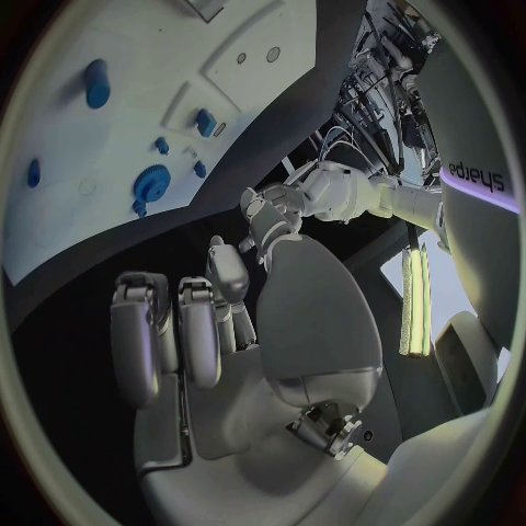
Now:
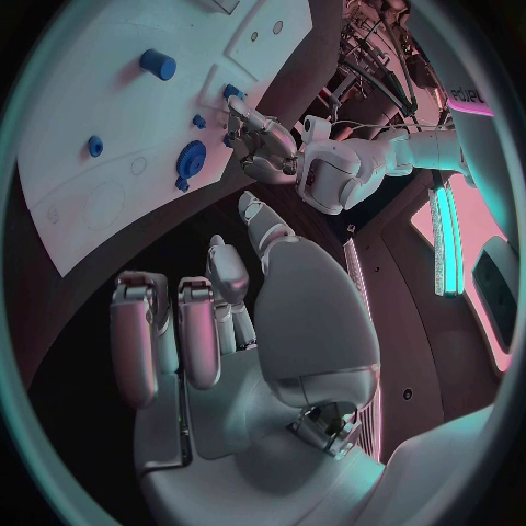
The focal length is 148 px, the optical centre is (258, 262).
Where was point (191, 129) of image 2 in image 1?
[151, 153]
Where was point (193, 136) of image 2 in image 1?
[154, 160]
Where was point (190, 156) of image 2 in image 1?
[149, 180]
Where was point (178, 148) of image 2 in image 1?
[134, 171]
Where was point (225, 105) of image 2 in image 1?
[196, 132]
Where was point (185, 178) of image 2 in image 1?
[143, 202]
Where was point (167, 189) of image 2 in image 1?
[121, 211]
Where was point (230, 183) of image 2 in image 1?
[201, 208]
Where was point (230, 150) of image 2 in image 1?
[202, 178]
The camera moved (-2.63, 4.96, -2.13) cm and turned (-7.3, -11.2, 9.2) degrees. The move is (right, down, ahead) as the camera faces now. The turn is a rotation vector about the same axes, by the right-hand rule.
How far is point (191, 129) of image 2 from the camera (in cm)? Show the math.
Match in image 1: (151, 153)
Lens distortion: too large to triangulate
Depth by eye ≈ 17.9 cm
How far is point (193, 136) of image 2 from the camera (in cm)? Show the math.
Match in image 1: (154, 160)
Lens distortion: too large to triangulate
Depth by eye ≈ 19.3 cm
